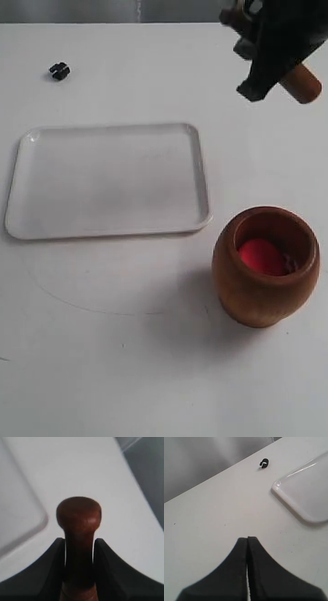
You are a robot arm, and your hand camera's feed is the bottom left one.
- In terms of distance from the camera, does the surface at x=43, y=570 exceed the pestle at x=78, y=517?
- no
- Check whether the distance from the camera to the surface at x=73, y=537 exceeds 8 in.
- no
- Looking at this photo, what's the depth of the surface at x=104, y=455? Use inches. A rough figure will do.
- Depth: 17 in.
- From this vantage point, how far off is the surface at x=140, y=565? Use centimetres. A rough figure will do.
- Estimated at 41 cm.
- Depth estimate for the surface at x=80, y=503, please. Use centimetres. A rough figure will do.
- Close to 10 cm.
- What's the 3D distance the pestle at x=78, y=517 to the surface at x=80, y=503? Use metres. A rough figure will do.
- roughly 0.01 m
